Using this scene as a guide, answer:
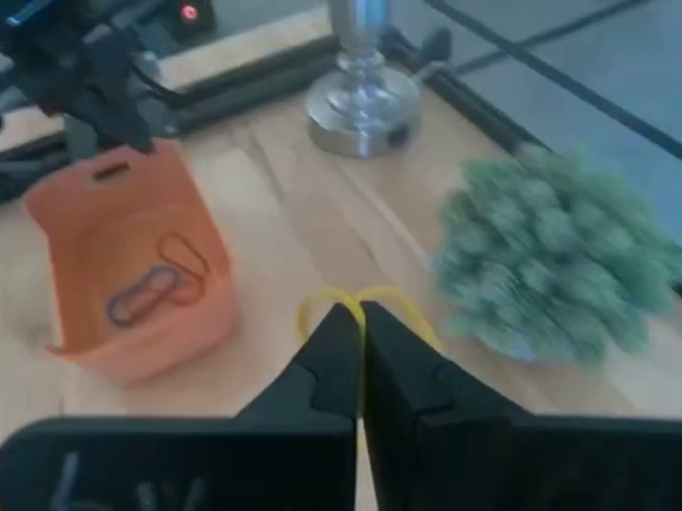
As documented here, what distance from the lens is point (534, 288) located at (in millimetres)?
274

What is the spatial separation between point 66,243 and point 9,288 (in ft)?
0.246

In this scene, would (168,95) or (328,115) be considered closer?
(328,115)

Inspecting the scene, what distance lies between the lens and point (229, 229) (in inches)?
17.98

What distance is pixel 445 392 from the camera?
6.6 cm

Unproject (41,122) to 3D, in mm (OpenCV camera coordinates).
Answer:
(-398, -177, 585)

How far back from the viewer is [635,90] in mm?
2166

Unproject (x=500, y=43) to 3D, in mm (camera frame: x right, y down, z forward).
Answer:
(848, -1133, 2521)

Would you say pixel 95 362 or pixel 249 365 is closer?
pixel 95 362

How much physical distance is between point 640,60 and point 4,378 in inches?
109.40

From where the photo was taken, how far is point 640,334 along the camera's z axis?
0.270 m

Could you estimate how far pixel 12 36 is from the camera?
274 mm

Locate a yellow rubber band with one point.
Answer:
(343, 301)

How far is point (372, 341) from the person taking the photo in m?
0.084

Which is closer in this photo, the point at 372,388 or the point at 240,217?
the point at 372,388

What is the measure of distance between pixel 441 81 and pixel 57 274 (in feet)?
1.517

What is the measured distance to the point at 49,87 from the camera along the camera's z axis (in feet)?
0.941

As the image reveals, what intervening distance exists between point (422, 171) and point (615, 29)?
2629 millimetres
